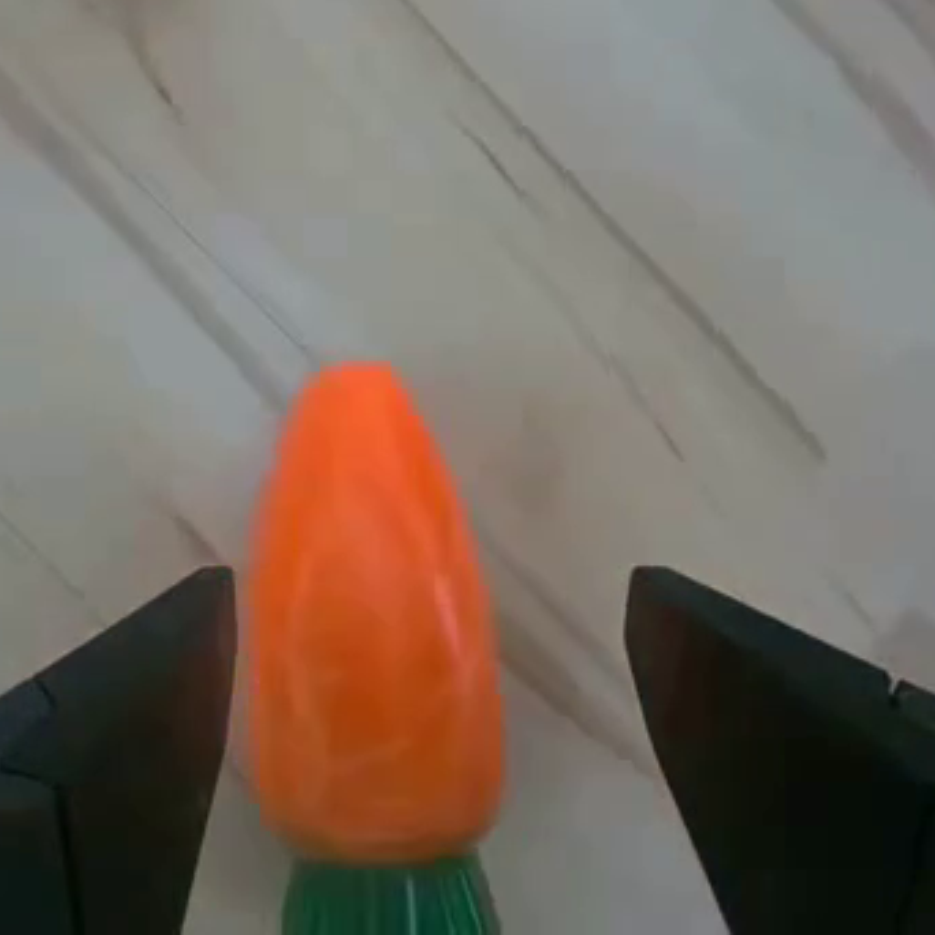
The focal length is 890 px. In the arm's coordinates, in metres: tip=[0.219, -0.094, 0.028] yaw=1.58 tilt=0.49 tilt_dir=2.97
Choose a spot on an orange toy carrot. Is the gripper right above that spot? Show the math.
Orange toy carrot: at (375, 673)
Spot straight below the gripper: (419, 594)
Offset right in the picture ≈ -0.006 m
Offset up in the picture ≈ -0.011 m
Picture right, in the arm's axes = (cos(yaw), sin(yaw)) = (cos(1.58), sin(1.58)) = (-0.009, 1.000)
Picture up, in the arm's axes = (-sin(yaw), cos(yaw)) = (-1.000, -0.009)
Move = offset right × picture right + offset up × picture up = -0.006 × (-0.009, 1.000) + (-0.011) × (-1.000, -0.009) = (0.011, -0.006) m
Goal = tip + move = (0.219, -0.094) + (0.011, -0.006) = (0.230, -0.100) m
Length of the move = √(0.011² + (-0.006)²) = 0.013 m
Lined up (within 0.02 m)? 0.013 < 0.02, so yes
